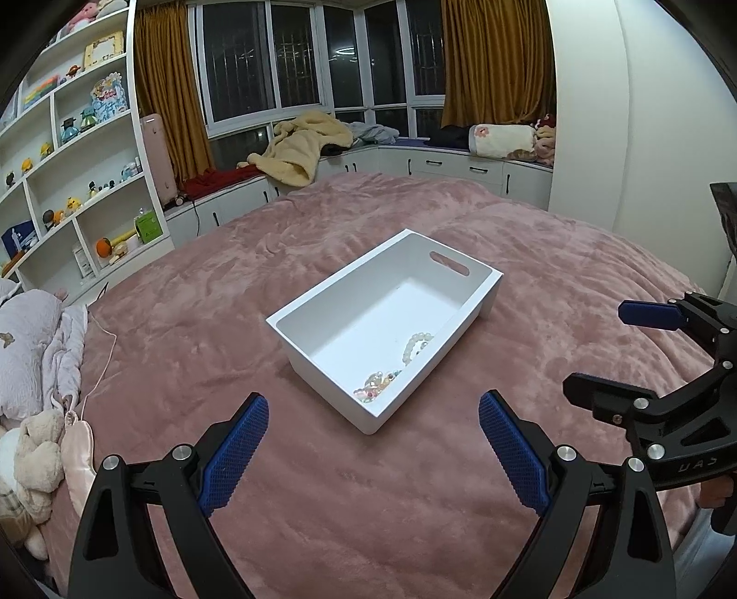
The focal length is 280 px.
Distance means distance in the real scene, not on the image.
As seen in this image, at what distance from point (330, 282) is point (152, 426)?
357 millimetres

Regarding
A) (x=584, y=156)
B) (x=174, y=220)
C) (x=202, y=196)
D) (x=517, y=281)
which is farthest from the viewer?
(x=202, y=196)

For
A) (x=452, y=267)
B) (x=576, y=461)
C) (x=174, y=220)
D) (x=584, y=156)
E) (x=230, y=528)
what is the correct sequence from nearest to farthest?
1. (x=576, y=461)
2. (x=230, y=528)
3. (x=452, y=267)
4. (x=584, y=156)
5. (x=174, y=220)

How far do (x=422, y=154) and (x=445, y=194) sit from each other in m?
1.361

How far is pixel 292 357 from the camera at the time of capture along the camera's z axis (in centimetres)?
34.5

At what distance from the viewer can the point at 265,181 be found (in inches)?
59.23

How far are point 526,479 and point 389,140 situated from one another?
249.7 centimetres

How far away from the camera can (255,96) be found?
63.05 inches

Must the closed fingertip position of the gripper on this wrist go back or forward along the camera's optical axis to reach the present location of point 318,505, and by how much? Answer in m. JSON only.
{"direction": "forward", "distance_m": 0.131}

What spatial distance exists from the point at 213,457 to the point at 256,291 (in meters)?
0.477

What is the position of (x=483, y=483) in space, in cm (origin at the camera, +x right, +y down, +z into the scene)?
(12.9, 19.0, 26.7)

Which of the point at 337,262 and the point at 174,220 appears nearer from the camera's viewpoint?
the point at 337,262

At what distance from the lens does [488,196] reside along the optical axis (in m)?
0.892

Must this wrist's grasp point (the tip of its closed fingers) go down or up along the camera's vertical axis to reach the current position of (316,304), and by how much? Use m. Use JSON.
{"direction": "up", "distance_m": 0.053}

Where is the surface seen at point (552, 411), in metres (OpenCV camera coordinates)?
(0.247, 0.129, 0.315)

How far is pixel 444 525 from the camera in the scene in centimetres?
23.8

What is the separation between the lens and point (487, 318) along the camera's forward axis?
456 millimetres

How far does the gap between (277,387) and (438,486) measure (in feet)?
0.822

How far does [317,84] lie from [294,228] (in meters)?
2.211

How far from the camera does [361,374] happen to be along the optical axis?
39.2 cm

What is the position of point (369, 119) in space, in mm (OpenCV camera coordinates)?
(-27, -2159, 2529)

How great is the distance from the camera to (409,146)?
6.261 feet

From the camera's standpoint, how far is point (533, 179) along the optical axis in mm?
1389

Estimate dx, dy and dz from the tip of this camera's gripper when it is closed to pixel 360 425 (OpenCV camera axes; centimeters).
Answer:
(-1.2, 8.9, 18.0)

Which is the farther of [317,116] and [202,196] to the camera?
[317,116]

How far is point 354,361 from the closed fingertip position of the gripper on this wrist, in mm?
282
